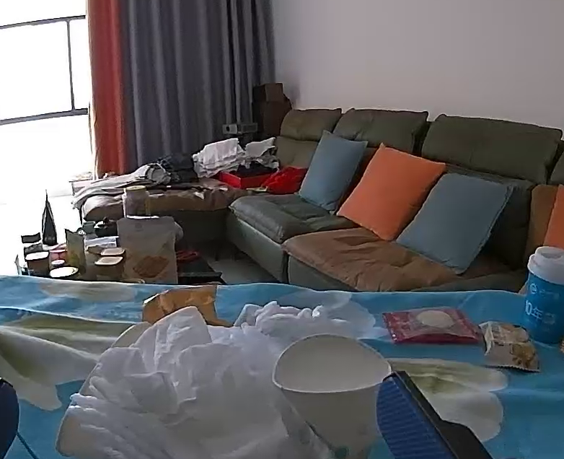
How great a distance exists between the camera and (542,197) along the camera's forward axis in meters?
1.26

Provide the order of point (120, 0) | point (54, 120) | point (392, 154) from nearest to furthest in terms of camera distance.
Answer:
point (392, 154) → point (120, 0) → point (54, 120)

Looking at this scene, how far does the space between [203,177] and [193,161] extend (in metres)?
0.19

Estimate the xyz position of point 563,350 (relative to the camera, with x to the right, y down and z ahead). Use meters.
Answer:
(0.243, 0.093, 0.310)

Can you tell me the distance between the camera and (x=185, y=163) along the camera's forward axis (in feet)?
9.63

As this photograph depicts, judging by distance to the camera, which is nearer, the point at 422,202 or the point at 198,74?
the point at 422,202

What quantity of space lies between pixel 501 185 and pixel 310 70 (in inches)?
81.03

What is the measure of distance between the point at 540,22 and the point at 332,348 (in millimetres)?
1799

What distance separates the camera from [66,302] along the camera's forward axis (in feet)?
1.26

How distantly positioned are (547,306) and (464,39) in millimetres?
1842

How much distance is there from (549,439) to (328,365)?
16.9 cm

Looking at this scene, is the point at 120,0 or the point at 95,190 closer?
the point at 95,190

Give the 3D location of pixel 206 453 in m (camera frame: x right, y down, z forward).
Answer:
(-0.026, 0.084, 0.151)

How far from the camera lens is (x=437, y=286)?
1.25 meters

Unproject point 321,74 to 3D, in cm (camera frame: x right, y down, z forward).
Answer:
(30.5, -108.0, 299.0)

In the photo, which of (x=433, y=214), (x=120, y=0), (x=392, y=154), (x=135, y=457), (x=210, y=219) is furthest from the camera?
(x=120, y=0)

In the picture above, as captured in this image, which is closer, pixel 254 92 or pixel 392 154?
pixel 392 154

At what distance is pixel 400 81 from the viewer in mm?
2248

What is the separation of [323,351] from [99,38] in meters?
3.57

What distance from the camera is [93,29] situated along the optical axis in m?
3.03

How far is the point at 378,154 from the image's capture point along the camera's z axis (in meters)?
1.96

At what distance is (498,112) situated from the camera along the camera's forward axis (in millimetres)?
1676

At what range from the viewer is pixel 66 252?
46.25 inches
